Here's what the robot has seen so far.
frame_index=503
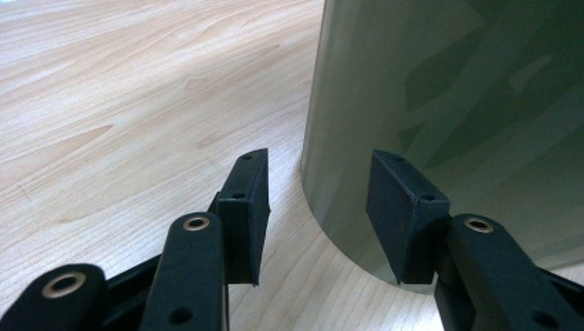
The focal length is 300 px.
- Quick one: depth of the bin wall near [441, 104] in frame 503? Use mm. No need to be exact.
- 98 millimetres
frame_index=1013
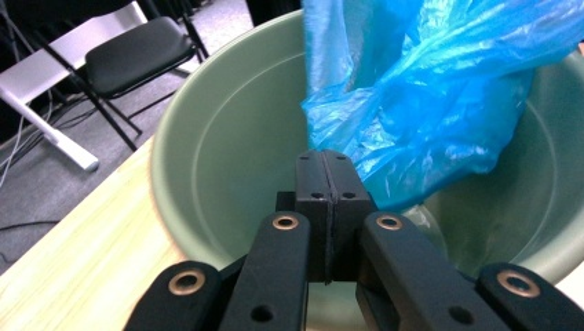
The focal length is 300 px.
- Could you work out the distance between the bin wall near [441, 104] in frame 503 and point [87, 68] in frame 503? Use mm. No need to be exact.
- 267 millimetres
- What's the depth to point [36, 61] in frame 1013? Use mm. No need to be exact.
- 1406 millimetres
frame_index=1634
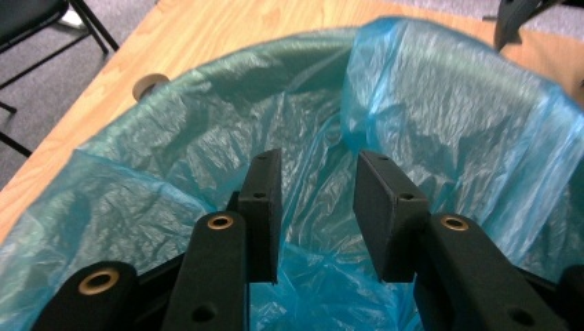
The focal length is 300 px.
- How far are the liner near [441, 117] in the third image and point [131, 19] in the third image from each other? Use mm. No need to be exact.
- 1596 millimetres
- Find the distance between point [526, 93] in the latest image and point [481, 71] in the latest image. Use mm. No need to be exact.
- 18 millimetres
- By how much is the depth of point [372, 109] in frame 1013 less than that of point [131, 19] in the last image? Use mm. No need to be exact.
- 1193 millimetres
